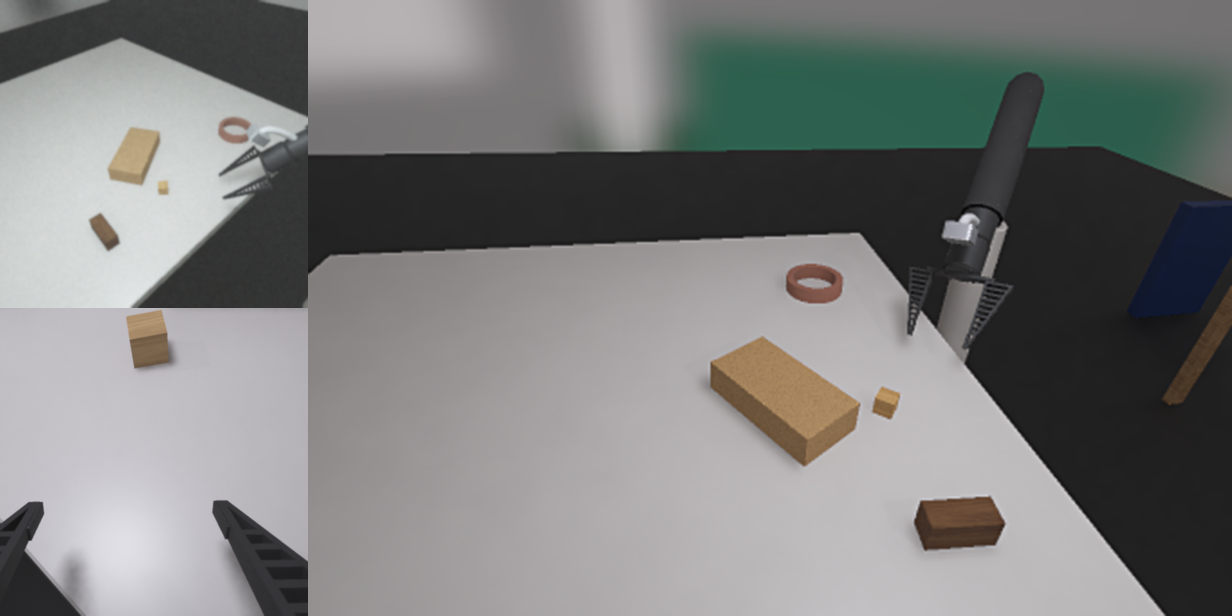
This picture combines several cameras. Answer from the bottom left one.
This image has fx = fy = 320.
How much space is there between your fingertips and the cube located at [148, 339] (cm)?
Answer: approximately 12.7 cm
